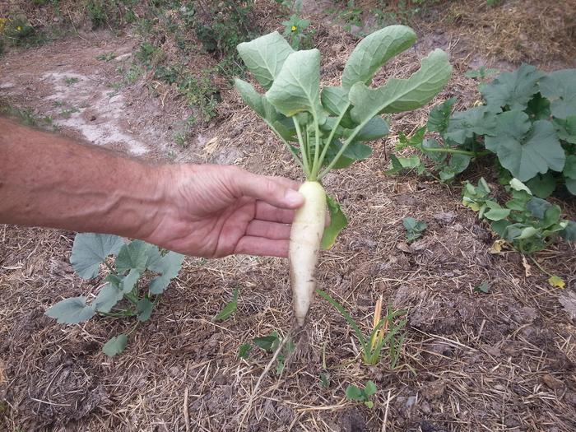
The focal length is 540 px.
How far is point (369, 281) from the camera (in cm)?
64.6
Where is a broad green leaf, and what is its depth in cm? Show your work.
Position in the image: (402, 90)
Opposite edges: (351, 113), (451, 67)
Apparent span = √((451 - 351)² + (113 - 67)²) = 110 px
Physical span ≈ 10.2 cm
Depth = focal length · physical span / apparent span = 540 · 10.2 / 110 = 50.1 cm
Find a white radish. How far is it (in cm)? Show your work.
Position in the image: (305, 247)
Opposite edges: (299, 324), (313, 181)
Apparent span = √((313 - 299)² + (324 - 181)²) = 144 px
Physical span ≈ 14.5 cm
Depth = focal length · physical span / apparent span = 540 · 14.5 / 144 = 54.4 cm
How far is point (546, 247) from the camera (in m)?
0.666
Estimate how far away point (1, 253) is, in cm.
82.0
